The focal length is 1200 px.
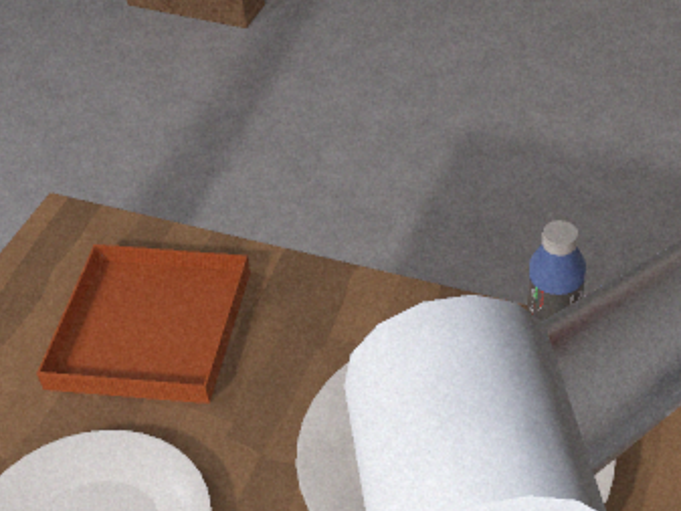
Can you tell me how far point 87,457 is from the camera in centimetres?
104.6

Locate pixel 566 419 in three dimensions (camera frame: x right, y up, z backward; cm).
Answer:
(8.4, -6.1, -43.8)

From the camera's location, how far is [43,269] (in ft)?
4.034

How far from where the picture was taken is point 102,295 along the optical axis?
1.193 meters

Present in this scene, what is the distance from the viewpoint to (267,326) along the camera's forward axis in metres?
1.152

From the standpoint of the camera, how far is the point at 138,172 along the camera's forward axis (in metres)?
2.484

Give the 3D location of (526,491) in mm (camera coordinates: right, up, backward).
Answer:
(62, -79, -397)

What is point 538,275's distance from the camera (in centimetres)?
104.6

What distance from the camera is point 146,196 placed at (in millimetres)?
2431

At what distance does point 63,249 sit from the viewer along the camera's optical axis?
4.094 feet

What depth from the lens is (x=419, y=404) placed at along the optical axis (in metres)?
0.433

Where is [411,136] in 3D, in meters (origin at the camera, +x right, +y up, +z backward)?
(0.147, 0.246, -2.505)
